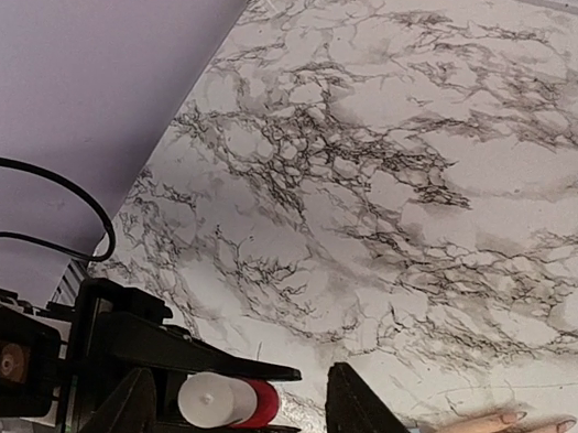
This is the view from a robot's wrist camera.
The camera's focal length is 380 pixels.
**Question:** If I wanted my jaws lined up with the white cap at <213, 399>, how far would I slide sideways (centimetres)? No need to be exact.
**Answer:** left by 1 cm

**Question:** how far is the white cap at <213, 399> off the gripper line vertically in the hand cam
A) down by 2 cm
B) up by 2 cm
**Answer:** A

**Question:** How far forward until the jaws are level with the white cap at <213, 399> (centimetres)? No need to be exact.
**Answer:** 1 cm

